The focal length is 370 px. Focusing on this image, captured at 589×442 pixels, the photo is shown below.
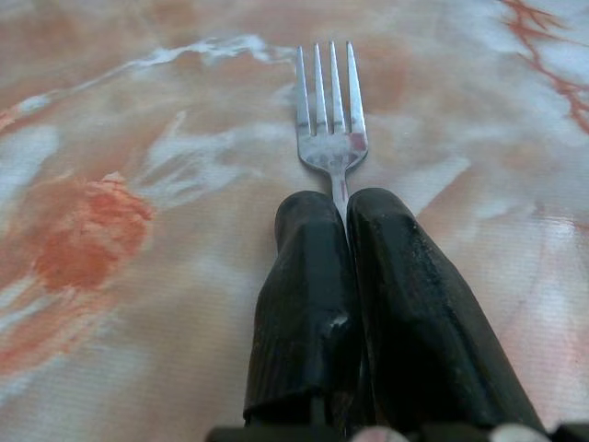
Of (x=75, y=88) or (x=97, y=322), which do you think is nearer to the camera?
(x=97, y=322)

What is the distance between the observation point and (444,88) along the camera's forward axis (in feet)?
0.484

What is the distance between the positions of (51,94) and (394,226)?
0.554 ft

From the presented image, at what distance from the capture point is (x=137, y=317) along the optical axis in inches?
3.96

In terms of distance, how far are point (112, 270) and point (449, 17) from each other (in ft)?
0.609

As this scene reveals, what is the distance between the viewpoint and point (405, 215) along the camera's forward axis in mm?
96

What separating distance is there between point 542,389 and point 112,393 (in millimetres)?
100

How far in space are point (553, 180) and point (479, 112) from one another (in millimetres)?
37

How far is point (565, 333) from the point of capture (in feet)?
0.295

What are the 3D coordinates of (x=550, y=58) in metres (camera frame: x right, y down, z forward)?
(0.107, -0.068, 0.155)

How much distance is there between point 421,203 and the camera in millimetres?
115

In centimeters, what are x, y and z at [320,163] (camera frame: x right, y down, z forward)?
(0.9, -2.0, 13.1)

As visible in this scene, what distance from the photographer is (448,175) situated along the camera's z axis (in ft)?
0.397

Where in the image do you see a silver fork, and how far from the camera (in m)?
(330, 138), 0.138 m

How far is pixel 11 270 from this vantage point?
0.113 m

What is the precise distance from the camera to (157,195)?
126 millimetres

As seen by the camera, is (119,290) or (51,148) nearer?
(119,290)

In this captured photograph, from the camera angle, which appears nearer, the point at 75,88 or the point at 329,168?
the point at 329,168
